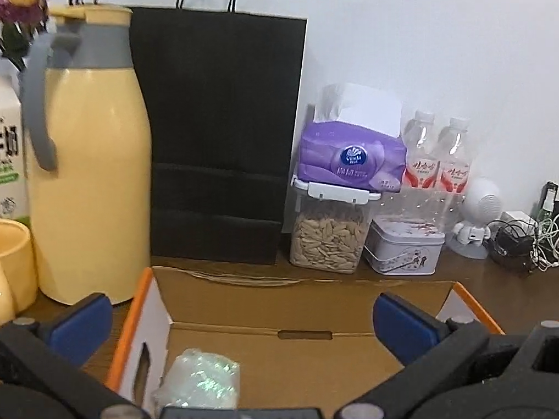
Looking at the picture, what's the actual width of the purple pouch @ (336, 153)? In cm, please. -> 8 cm
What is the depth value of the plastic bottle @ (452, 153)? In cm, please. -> 61 cm
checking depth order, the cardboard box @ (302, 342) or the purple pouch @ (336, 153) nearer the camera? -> the cardboard box
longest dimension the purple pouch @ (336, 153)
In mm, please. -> 135 mm
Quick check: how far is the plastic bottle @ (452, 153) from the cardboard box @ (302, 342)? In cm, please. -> 41 cm
